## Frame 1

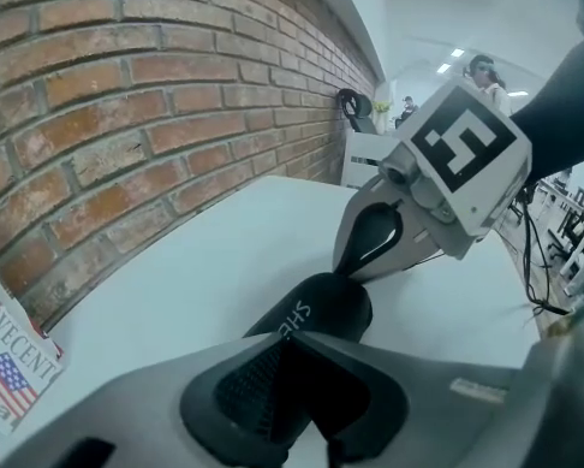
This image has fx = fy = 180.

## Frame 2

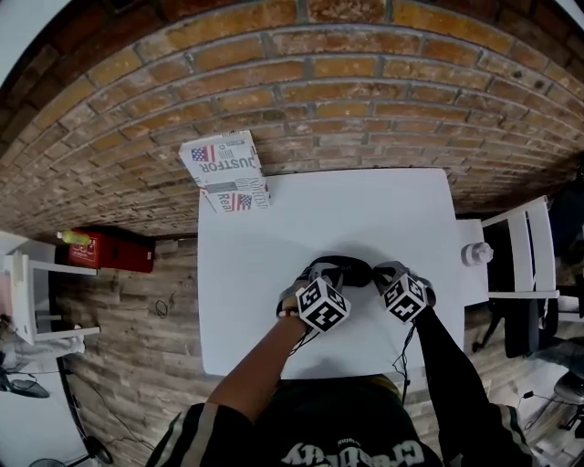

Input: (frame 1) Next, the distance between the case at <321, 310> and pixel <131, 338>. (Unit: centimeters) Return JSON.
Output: {"value_cm": 20.6}
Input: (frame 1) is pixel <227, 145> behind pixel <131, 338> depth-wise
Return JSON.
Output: {"value": true}
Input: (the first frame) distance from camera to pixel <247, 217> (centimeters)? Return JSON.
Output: {"value_cm": 32.9}
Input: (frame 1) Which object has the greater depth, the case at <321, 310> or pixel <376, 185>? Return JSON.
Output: {"value": "pixel <376, 185>"}
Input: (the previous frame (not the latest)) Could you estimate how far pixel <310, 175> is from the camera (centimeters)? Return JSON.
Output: {"value_cm": 81.6}
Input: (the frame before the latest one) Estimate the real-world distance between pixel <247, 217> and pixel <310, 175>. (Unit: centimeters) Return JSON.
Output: {"value_cm": 56.7}
